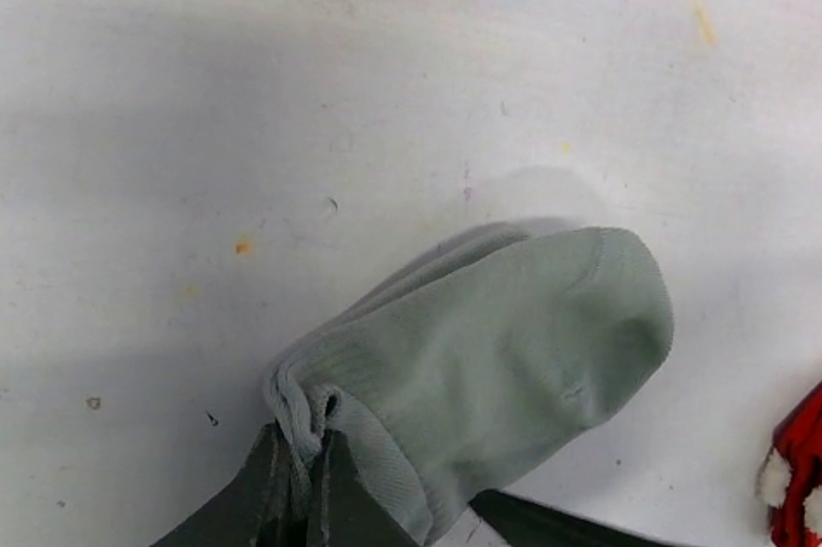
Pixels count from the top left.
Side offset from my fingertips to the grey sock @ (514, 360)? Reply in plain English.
With respect to the gripper tips, the lateral displacement of the grey sock @ (514, 360) is 5.0 cm right.
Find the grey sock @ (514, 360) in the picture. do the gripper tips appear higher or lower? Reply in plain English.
The gripper tips are lower in the picture.
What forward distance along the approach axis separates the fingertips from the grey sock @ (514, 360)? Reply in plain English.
The grey sock @ (514, 360) lies ahead of the gripper tips, along the gripper axis, by 2.9 cm.
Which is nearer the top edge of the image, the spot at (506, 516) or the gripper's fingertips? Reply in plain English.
The gripper's fingertips are closer to the top edge than the spot at (506, 516).
